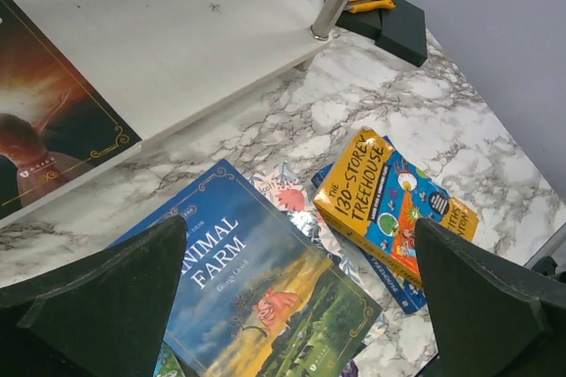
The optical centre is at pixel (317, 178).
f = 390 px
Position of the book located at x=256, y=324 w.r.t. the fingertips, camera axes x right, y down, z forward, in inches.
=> -1.7, 4.0, 6.5
